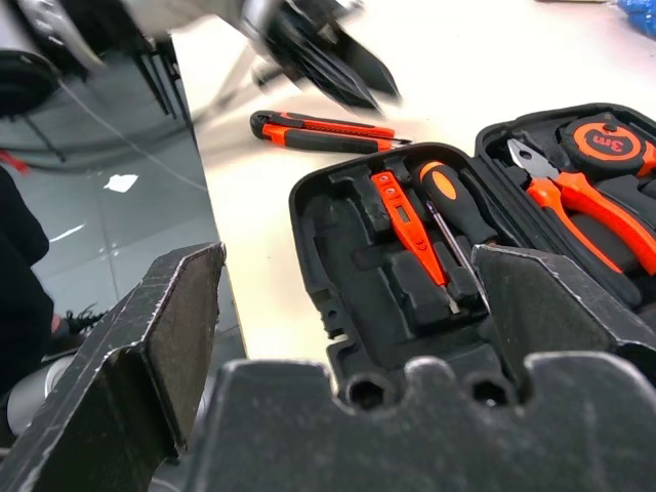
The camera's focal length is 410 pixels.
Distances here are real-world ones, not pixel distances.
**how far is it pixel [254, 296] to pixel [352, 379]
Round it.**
roughly 22 cm

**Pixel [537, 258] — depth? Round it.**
roughly 8 cm

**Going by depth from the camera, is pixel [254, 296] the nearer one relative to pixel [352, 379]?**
no

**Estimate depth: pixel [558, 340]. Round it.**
roughly 7 cm

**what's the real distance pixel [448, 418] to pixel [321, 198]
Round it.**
roughly 27 cm

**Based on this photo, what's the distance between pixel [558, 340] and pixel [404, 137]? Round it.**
roughly 32 cm

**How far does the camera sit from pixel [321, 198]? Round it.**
roughly 31 cm

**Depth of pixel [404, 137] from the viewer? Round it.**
roughly 36 cm

